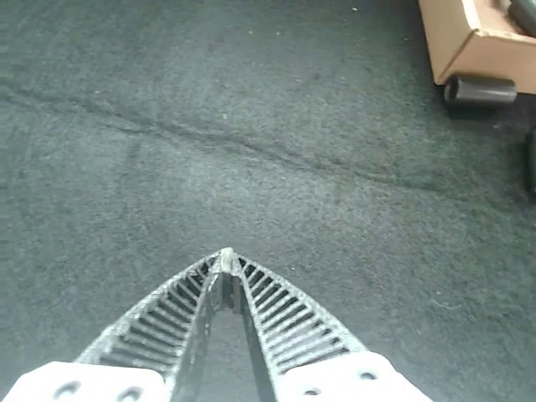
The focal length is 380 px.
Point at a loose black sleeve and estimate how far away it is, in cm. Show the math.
Position in the image: (479, 89)
Edges: (480, 76), (480, 106)
Size in pixels = 106 - 76 = 30 px
Real size ≈ 1.7 cm
Depth = focal length × real size / size in pixels = 380 × 1.7 / 30 = 21.5 cm
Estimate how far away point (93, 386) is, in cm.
6.7
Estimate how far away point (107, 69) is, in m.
0.21
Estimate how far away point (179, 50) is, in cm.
21.9
